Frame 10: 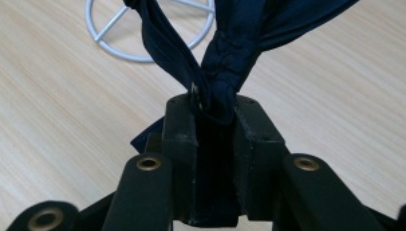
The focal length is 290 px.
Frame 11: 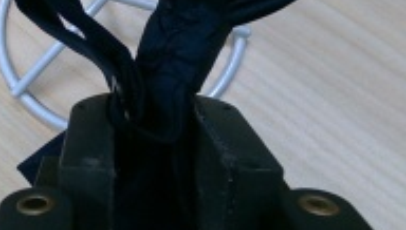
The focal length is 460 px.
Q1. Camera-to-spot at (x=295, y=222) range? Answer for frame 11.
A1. 7.0 cm.

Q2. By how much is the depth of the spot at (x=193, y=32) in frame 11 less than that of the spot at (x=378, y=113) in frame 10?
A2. 18.9 cm.

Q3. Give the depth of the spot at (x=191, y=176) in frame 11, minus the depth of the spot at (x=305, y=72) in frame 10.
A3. -19.6 cm.

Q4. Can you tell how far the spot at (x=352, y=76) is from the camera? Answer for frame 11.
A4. 25.3 cm.

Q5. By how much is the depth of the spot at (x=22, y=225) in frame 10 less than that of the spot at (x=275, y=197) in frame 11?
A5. 2.3 cm.

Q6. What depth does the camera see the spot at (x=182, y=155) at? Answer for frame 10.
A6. 7.4 cm.

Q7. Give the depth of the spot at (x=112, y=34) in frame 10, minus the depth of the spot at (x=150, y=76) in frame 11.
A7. 20.1 cm.

